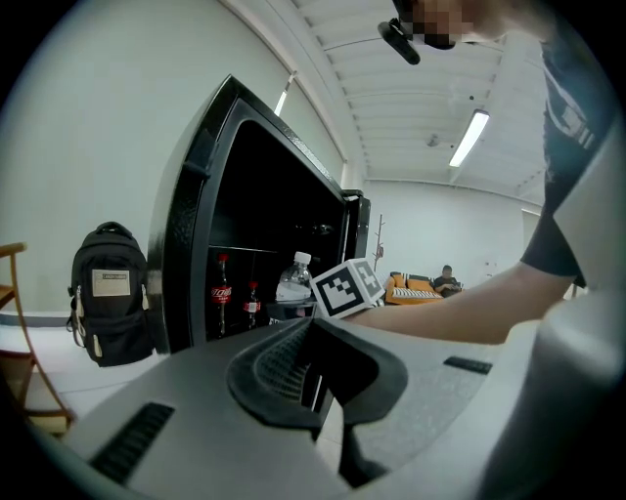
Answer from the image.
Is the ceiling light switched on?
Yes, it is.
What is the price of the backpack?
The photo cannot show that.
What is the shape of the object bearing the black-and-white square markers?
It is a cube.
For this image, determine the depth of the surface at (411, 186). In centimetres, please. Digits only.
284.5
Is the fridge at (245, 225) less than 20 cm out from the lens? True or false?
False.
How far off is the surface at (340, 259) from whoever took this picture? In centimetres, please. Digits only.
39.5
